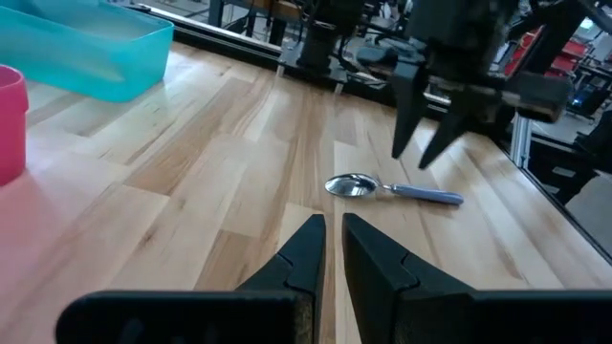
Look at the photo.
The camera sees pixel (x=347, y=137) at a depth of 41.6 cm.
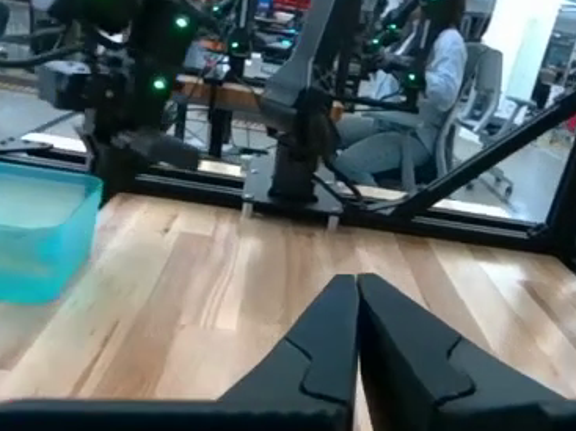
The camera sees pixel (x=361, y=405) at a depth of 34.3 cm.
